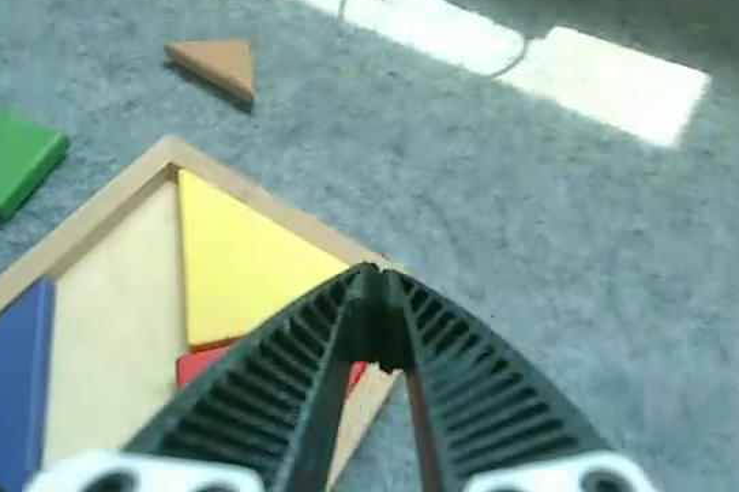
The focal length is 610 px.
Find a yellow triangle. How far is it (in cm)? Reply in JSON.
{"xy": [247, 266], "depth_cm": 20.4}
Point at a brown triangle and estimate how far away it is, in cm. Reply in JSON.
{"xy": [220, 62], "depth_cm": 25.7}
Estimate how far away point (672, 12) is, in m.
0.35
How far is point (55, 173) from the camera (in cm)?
22.3
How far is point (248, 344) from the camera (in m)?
0.10
